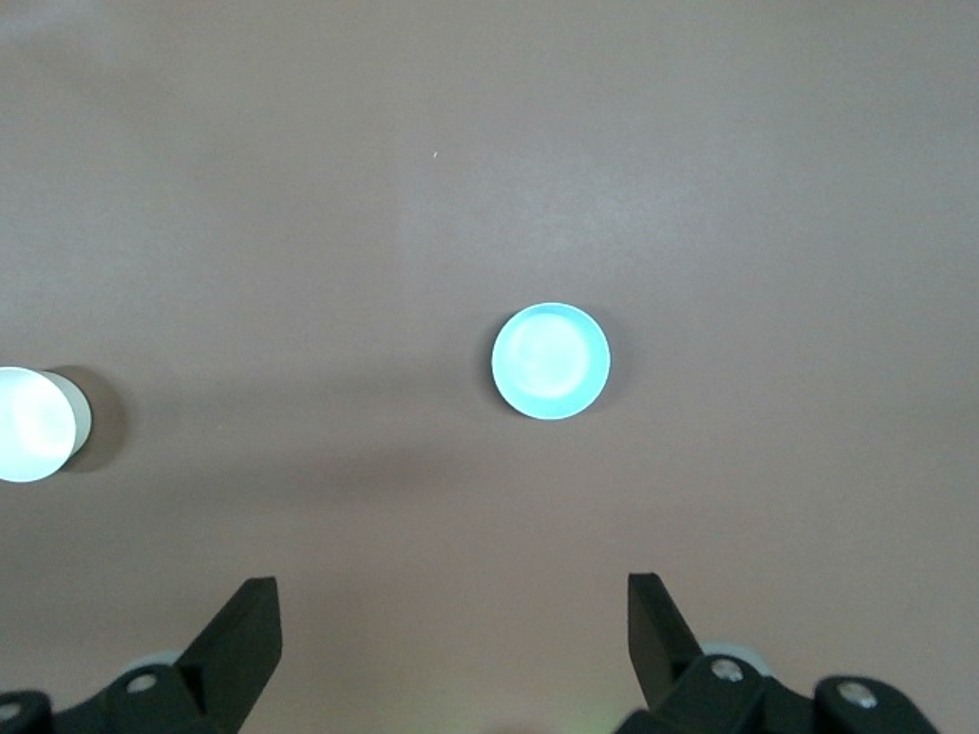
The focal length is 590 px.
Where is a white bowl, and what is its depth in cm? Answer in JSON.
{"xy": [32, 422], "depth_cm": 61.0}
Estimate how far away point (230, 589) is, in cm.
68.0
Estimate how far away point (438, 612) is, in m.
0.687
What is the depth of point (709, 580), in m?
0.684
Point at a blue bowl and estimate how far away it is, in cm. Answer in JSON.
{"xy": [551, 361], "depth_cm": 64.0}
